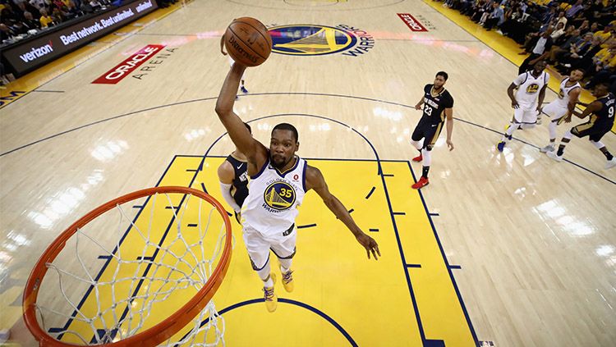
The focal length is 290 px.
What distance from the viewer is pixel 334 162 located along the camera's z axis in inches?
208

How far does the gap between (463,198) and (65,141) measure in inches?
296

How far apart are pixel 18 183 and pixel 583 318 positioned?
8176mm

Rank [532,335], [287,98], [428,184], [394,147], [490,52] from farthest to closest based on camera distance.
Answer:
1. [490,52]
2. [287,98]
3. [394,147]
4. [428,184]
5. [532,335]

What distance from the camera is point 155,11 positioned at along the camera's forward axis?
14.2 metres

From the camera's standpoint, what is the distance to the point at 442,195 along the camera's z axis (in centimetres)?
470

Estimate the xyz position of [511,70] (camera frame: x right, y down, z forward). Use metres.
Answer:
(6.25, -3.18, 9.00)

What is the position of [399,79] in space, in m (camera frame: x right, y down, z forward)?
(2.63, -2.71, 8.41)

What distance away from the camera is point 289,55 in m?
9.90

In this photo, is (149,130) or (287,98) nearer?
(149,130)

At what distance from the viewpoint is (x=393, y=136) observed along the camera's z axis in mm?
6051

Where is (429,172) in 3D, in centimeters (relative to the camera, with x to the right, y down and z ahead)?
(213, -1, 515)

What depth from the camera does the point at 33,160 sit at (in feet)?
17.7

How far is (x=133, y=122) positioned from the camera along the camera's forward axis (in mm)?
6434

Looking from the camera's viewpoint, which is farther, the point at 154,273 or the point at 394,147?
the point at 394,147

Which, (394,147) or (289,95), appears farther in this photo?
(289,95)

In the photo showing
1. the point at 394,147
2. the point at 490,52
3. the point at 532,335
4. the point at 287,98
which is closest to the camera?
the point at 532,335

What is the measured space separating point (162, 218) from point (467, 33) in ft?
44.4

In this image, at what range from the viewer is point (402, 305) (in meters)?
3.29

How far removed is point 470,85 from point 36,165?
10037 millimetres

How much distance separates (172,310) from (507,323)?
3.65 meters

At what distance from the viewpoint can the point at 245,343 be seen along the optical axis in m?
2.96

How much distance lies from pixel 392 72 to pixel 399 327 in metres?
7.53
